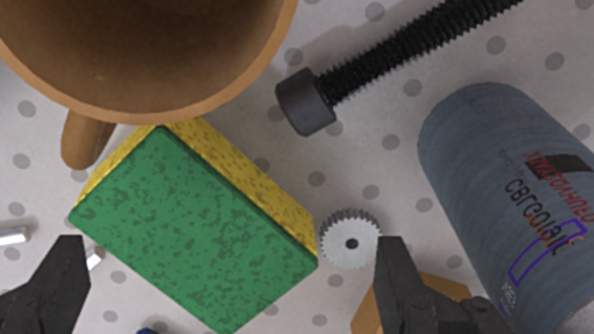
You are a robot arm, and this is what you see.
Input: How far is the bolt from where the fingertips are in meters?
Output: 0.11
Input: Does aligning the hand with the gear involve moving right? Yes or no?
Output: yes
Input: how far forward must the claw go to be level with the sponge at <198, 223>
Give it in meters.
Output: 0.04
